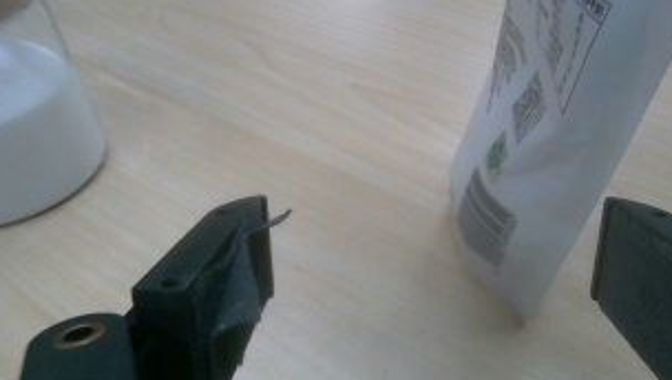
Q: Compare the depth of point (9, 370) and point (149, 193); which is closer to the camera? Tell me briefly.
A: Comparing point (9, 370) with point (149, 193), the nearer to the camera is point (9, 370).
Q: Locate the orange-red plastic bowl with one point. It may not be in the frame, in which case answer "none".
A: none
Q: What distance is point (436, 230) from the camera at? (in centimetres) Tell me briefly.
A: Point (436, 230) is at a depth of 20.0cm.
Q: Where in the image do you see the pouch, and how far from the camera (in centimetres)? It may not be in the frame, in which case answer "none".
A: (571, 93), 10.7cm
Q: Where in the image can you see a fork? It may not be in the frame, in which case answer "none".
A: none
